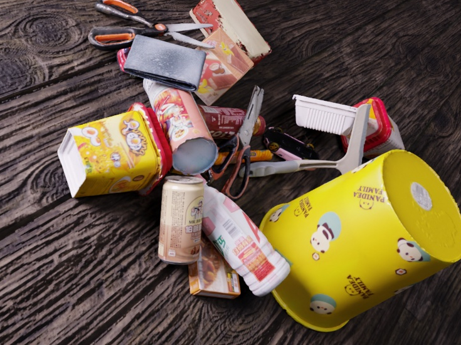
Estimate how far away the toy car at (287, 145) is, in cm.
111.6
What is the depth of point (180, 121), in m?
0.855
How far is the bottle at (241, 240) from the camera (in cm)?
84.9
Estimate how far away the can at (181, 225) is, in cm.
80.7
